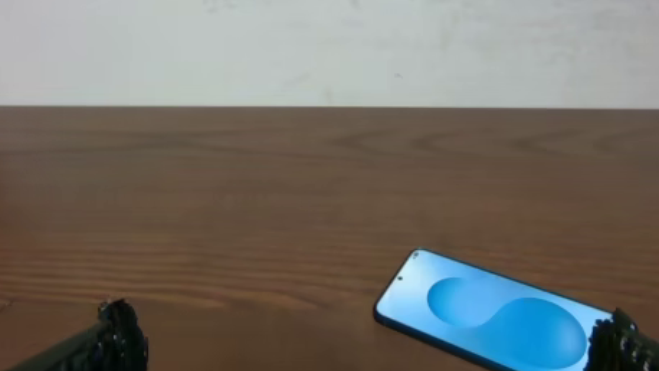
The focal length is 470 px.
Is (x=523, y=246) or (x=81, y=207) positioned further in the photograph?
(x=81, y=207)

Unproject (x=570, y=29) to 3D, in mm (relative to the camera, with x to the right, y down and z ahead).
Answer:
(294, -190, 544)

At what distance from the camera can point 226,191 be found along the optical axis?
450mm

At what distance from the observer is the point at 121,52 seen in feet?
1.99

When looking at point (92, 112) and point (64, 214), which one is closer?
point (64, 214)

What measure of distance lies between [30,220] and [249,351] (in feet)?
0.84

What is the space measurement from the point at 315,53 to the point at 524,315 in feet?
1.34

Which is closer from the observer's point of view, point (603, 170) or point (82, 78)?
point (603, 170)

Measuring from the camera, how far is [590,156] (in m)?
0.49

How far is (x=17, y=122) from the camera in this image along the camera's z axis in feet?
1.99

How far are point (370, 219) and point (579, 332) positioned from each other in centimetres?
18.4

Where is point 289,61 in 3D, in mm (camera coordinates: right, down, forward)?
(-49, -157, 594)

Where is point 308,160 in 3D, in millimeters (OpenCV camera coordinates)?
(-21, -27, 498)

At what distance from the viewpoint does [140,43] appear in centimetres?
60.0

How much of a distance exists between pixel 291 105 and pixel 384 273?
13.36 inches

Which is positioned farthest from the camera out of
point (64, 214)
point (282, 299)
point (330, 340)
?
point (64, 214)

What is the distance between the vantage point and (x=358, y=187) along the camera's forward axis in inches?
17.70

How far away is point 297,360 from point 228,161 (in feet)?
0.88

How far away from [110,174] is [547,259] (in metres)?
0.42

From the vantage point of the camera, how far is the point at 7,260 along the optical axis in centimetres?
37.8

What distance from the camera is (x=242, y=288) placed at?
341 mm

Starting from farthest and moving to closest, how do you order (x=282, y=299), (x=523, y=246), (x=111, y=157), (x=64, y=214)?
(x=111, y=157) > (x=64, y=214) > (x=523, y=246) > (x=282, y=299)

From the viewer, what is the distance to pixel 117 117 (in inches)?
24.23
